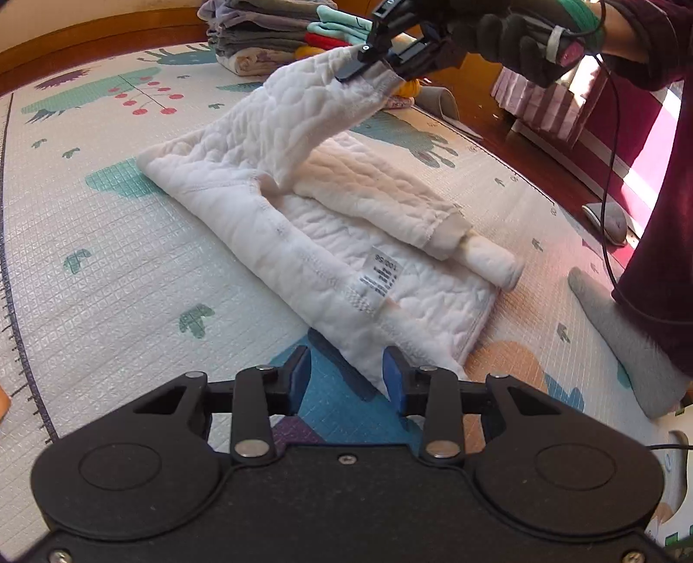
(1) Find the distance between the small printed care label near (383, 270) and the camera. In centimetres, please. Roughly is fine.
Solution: Its depth is about 25 centimetres.
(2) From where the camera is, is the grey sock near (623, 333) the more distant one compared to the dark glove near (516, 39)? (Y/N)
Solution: Y
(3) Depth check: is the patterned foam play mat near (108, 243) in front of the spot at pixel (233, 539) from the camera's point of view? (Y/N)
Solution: N
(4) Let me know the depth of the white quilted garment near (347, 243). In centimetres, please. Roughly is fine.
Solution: About 25 centimetres.
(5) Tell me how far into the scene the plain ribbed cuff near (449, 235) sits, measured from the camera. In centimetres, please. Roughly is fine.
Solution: 27 centimetres, roughly.
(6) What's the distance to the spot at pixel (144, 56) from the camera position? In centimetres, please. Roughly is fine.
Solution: It's roughly 55 centimetres from the lens.
